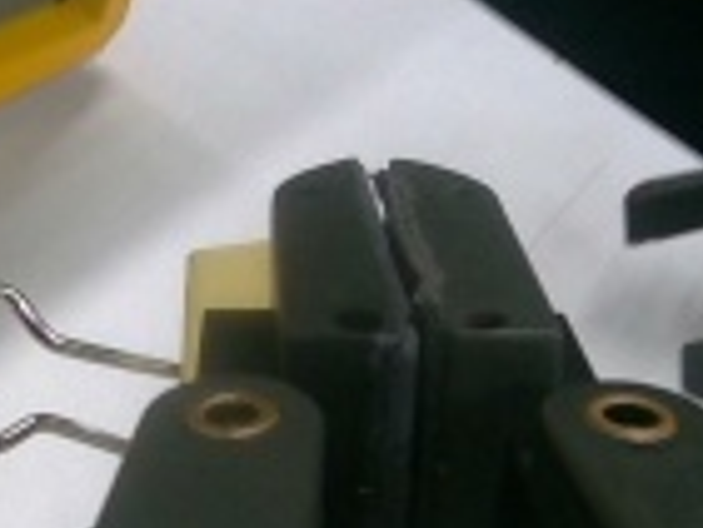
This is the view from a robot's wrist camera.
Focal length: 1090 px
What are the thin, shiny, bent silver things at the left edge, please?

Bent metal wires or pins

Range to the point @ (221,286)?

0.109 metres

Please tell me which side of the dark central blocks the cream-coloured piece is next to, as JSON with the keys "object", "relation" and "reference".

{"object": "cream-coloured piece", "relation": "next to, on the left of", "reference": "dark central blocks"}

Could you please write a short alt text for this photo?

A close-up of dark mechanical parts with brass-coloured rings above a white surface.

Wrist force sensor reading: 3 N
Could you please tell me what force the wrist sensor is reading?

3 N

